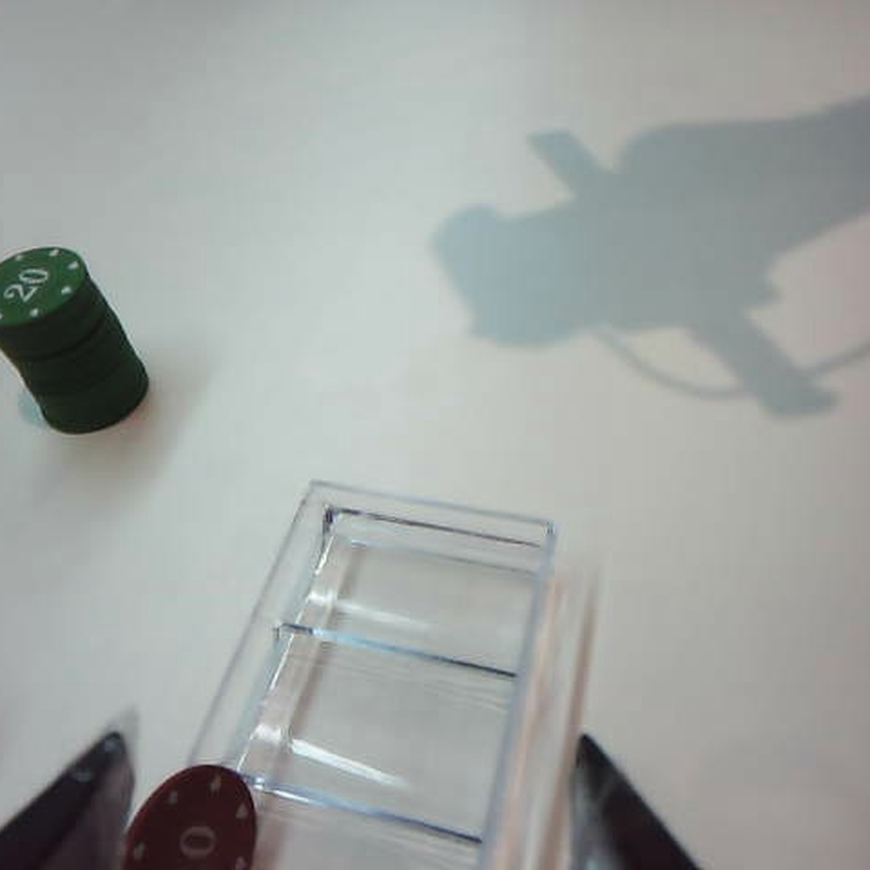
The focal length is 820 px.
Question: how far ahead along the gripper direction is the chip at pixel (193,823)
No need to be exact.
Answer: 56 millimetres.

Question: Lateral offset direction of the chip at pixel (193,823) relative to the TCP: left or right?
Answer: Left.

Question: The box at pixel (428,635) is how far from the camera? No need to be exact.
Answer: 239 millimetres.

